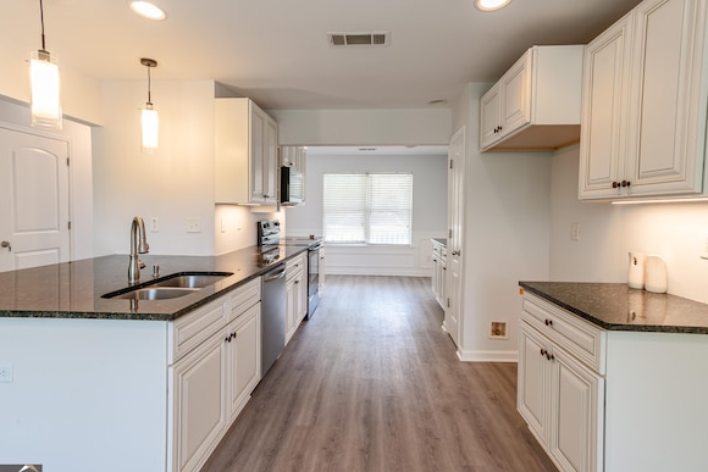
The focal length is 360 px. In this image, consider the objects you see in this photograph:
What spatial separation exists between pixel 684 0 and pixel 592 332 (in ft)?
4.34

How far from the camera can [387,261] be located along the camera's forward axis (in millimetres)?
7411

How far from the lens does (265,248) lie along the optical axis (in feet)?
12.9

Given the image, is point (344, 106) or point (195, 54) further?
point (344, 106)

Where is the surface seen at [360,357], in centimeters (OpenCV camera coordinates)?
(6, 110, 325)

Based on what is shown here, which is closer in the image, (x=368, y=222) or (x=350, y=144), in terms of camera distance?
(x=350, y=144)

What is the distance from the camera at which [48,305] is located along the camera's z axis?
1502 millimetres

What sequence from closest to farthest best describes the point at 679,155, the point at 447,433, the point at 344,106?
the point at 679,155 → the point at 447,433 → the point at 344,106

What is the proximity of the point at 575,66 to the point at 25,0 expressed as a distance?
3019 mm

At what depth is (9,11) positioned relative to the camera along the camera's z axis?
1.99 m

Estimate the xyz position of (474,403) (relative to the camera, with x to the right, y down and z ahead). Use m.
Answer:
(0.83, 1.16, 2.50)

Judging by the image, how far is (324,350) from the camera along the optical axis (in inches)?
134

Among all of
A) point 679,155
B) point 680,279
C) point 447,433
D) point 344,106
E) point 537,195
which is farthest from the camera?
point 344,106

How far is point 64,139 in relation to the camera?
3.81m

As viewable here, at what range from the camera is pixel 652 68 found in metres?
1.49

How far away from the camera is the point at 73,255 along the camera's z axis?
392 cm

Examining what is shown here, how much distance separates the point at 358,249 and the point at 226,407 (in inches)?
217

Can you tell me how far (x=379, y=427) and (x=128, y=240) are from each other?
101 inches

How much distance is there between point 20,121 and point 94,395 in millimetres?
3286

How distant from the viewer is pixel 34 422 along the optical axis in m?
1.49

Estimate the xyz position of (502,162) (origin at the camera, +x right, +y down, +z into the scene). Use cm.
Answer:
(127, -63, 306)

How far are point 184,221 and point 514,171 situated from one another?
2.87 m

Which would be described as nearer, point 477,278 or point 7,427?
point 7,427
